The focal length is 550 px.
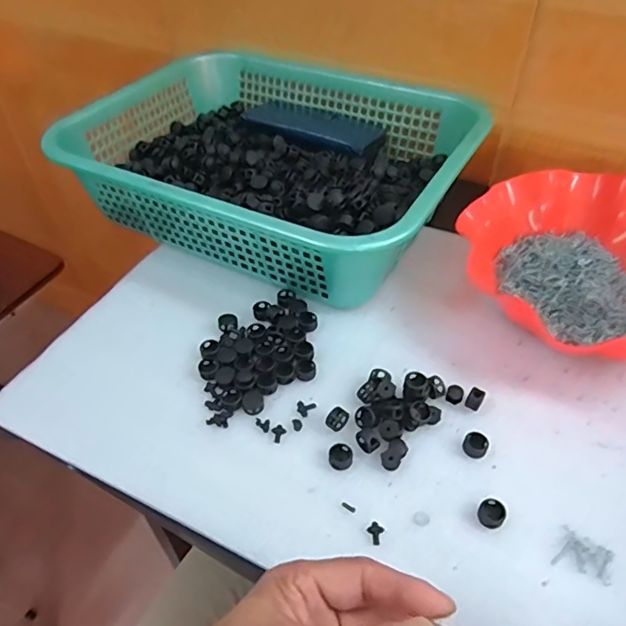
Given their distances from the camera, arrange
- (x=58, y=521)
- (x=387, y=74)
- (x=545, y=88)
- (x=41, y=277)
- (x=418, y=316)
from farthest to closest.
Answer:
(x=58, y=521) > (x=41, y=277) > (x=387, y=74) > (x=545, y=88) > (x=418, y=316)

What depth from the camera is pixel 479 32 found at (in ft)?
1.83

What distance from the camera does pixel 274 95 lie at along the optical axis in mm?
696

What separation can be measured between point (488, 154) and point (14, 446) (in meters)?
1.06

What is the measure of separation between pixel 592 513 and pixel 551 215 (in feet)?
0.98

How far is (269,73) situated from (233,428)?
476mm

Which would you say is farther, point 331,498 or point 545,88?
point 545,88

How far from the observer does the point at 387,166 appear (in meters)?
0.57

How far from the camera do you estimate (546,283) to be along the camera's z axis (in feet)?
1.62

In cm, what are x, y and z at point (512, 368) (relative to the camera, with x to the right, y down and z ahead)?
(16.5, 4.6, 45.3)

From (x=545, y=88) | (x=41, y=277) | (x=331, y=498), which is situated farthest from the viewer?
(x=41, y=277)

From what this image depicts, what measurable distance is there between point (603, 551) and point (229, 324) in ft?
1.07

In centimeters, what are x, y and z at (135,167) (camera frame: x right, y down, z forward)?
(-19.2, -15.7, 58.7)

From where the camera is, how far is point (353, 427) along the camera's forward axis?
40.9 centimetres

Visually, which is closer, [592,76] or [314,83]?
[592,76]

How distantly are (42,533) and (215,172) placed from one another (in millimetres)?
930

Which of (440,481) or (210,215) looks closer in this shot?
(440,481)

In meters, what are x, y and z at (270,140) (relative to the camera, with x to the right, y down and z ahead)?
(-0.047, -0.191, 0.605)

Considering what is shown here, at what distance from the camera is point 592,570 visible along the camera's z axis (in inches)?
13.29

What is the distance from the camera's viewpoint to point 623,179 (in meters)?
0.53

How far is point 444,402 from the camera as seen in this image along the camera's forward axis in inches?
16.83

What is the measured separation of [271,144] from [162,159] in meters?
0.12

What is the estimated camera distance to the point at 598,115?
556mm
